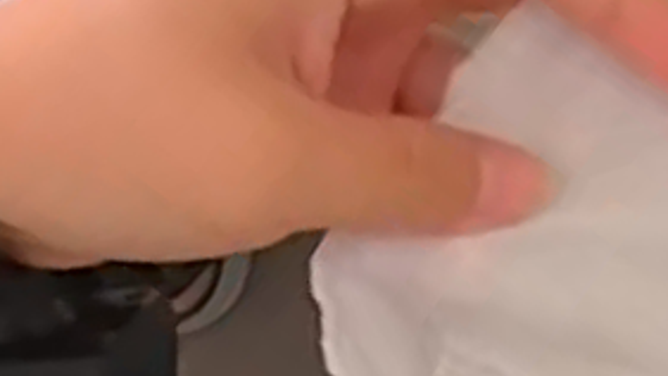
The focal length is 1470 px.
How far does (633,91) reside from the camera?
0.268 m

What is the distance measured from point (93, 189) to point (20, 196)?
0.045 ft

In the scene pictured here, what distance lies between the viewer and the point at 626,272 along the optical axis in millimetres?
262

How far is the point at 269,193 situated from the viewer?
242 millimetres

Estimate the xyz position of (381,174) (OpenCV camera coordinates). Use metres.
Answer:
(0.008, -0.002, 0.246)

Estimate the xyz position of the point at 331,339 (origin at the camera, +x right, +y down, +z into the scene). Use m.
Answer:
(0.000, 0.029, 0.281)

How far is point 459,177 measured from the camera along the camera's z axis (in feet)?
0.828

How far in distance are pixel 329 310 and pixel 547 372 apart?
46mm

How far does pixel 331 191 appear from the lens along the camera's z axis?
0.246m

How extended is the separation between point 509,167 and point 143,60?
0.066 m

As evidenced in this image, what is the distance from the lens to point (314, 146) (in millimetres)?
239

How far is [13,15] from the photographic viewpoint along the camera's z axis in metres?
0.255

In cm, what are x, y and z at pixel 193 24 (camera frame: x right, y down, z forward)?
(-2.3, -2.7, 24.7)

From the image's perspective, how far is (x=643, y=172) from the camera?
26.4 centimetres

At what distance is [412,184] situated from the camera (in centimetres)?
25.0
